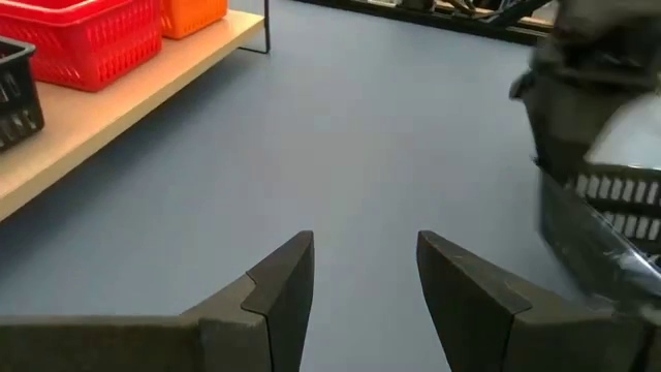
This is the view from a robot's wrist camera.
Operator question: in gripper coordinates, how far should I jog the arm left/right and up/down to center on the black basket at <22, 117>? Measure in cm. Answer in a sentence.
Go 20.6 centimeters left and 2.7 centimeters up.
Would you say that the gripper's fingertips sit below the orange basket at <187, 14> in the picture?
Yes.
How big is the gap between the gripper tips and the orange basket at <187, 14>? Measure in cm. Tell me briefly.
33.9 centimeters in a straight line.
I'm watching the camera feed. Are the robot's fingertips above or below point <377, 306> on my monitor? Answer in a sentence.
The robot's fingertips appear above point <377, 306> in the photo.
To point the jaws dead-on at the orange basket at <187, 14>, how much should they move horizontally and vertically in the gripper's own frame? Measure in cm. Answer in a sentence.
You'd move 15.9 centimeters left and 10.7 centimeters up.
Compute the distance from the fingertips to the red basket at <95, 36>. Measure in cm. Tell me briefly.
Roughly 26.5 centimeters.
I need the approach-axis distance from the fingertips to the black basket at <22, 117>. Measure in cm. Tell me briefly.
11.4 centimeters.
